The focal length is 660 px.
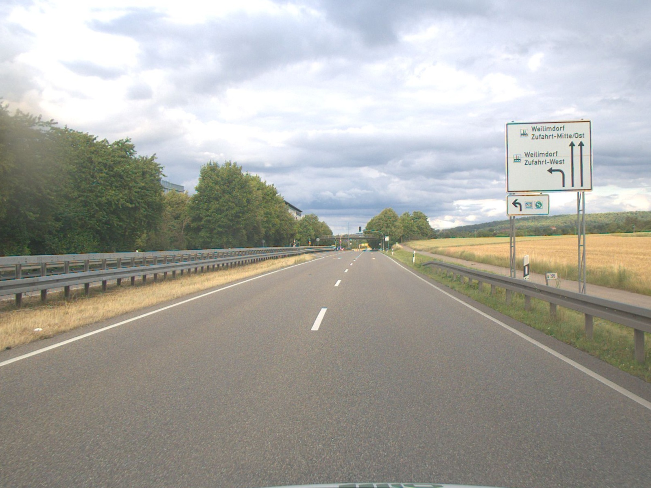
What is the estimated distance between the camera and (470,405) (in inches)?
243

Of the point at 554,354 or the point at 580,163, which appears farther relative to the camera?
the point at 580,163

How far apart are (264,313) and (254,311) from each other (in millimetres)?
491

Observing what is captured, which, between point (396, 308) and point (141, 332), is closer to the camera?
point (141, 332)

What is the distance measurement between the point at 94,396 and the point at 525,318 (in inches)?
358

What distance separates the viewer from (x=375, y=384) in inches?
278

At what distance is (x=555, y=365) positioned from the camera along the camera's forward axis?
26.7 feet

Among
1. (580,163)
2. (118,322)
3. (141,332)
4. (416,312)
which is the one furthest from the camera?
(580,163)

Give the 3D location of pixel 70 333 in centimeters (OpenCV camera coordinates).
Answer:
(-414, 139, 1091)

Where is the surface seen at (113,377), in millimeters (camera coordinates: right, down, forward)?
(-2358, 1413, 7447)

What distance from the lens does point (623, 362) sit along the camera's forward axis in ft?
27.8

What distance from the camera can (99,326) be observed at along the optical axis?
11777 millimetres

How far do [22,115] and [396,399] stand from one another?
39230mm

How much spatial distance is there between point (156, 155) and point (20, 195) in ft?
63.1

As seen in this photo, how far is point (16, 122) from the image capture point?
39002 mm

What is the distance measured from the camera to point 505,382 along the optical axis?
7065mm

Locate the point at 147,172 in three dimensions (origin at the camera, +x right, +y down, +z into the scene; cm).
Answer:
(-1474, -565, 5524)

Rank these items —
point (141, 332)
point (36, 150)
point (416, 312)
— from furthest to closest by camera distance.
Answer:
1. point (36, 150)
2. point (416, 312)
3. point (141, 332)

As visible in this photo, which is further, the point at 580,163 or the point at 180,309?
the point at 580,163

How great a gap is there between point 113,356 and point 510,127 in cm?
1409

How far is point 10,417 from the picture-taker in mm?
5776

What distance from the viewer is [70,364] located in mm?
8275

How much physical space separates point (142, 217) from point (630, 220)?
42640 millimetres
